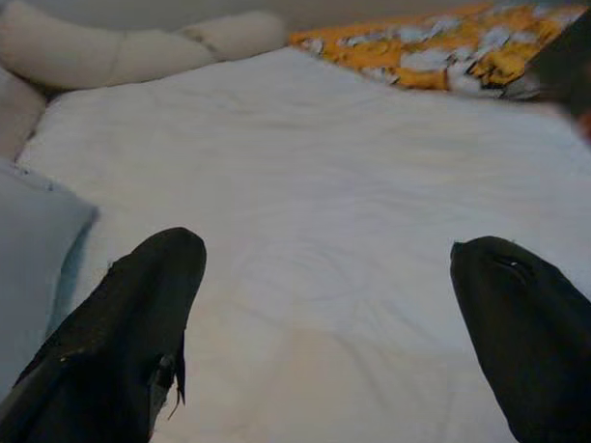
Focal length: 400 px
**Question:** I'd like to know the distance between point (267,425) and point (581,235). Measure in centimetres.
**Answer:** Approximately 37.4cm

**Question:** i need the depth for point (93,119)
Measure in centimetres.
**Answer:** Approximately 86.0cm

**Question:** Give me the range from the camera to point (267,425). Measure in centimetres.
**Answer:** Approximately 28.5cm

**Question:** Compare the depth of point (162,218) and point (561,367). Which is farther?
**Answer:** Point (162,218)

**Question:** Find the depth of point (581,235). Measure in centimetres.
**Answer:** Approximately 41.7cm

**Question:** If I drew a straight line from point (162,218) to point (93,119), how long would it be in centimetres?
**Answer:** Approximately 49.8cm

